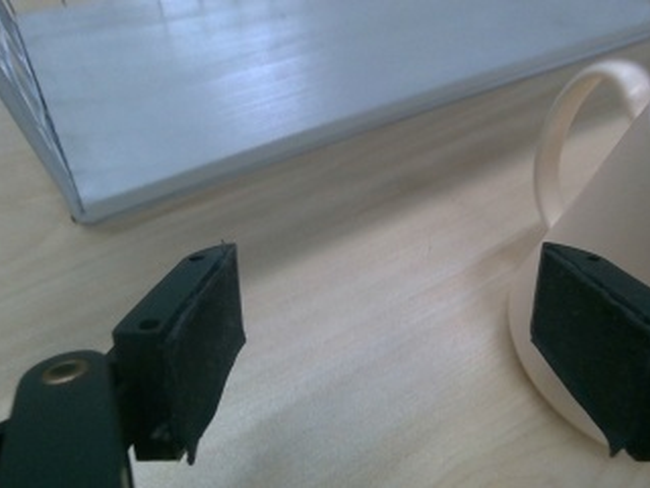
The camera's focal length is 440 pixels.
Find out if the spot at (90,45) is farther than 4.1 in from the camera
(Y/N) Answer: Y
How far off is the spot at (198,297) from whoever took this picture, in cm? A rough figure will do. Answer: around 8 cm
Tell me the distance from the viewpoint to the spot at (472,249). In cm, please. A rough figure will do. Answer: around 19 cm
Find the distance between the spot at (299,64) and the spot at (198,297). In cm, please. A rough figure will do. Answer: around 19 cm
